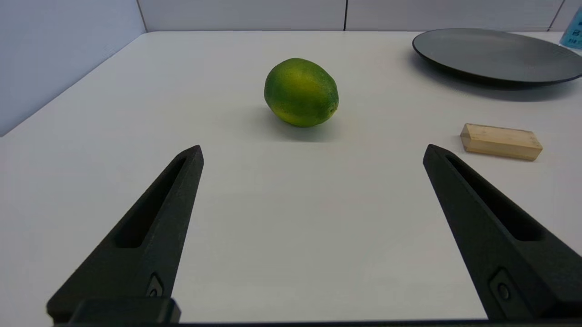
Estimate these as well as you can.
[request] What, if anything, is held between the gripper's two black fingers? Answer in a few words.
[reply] Nothing, the gripper is empty
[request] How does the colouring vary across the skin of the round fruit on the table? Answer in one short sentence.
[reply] Its skin is mostly green with yellowish patches.
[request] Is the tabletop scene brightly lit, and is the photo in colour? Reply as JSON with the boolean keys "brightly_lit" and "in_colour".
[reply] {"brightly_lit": true, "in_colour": true}
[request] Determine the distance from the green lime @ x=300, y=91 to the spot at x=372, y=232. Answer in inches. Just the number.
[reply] 5.8
